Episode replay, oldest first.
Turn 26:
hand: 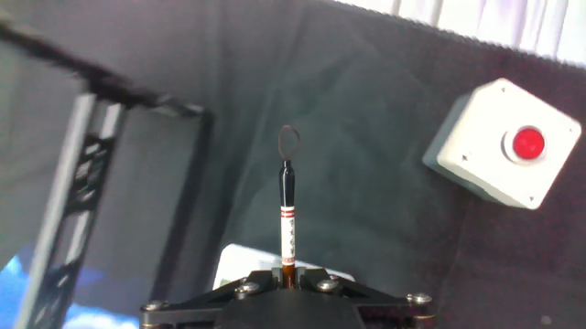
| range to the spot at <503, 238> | 39.9 centimeters. |
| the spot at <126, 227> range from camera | 39.9 centimeters. |
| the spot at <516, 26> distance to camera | 40.2 centimeters. |
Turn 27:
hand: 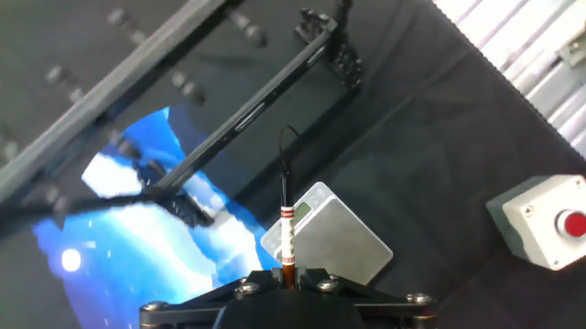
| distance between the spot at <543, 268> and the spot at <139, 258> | 49.1 centimeters. |
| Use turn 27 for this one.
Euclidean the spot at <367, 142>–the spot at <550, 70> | 24.3 centimeters. |
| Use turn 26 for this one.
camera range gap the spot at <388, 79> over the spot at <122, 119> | 7.1 centimeters. |
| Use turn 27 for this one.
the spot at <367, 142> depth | 51.0 centimeters. |
